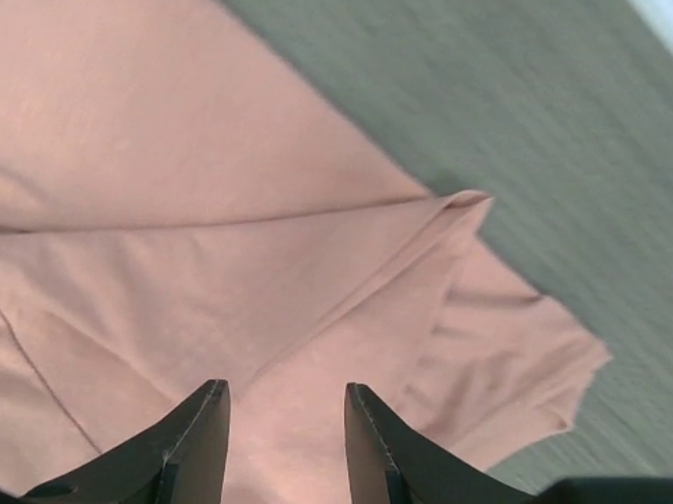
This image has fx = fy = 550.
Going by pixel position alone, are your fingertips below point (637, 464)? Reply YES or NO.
NO.
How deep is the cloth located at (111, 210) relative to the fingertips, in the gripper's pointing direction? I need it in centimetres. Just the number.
10.5
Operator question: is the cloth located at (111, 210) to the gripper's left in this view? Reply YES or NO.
YES.
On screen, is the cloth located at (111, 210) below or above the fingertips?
Above.
